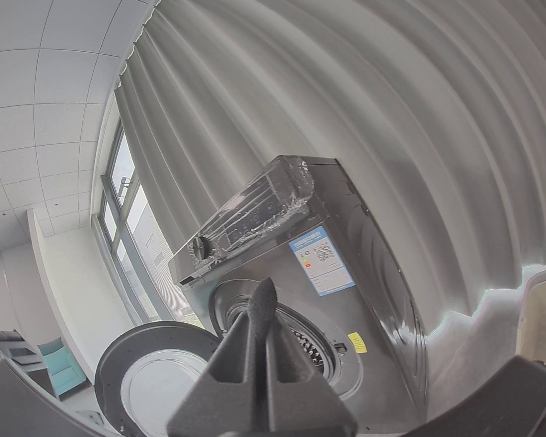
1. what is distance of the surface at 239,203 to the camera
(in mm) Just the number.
351
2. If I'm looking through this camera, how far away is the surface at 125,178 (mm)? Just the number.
1868
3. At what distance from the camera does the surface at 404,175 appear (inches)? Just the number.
22.0
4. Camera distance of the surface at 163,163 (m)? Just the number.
1.122
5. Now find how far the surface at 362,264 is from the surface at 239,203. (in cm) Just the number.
24.9
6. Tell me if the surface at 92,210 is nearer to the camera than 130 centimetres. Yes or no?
no
